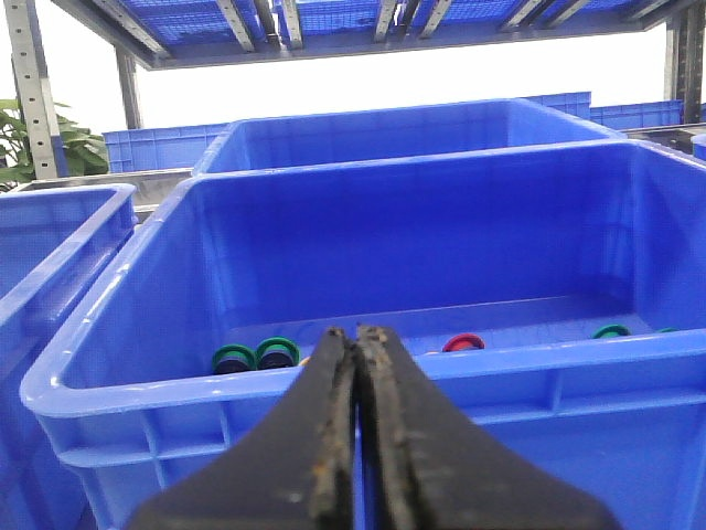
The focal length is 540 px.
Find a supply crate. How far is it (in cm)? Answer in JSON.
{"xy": [327, 138], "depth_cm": 81.1}
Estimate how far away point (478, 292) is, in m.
0.552
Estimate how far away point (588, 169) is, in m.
0.509
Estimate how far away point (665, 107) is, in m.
1.896
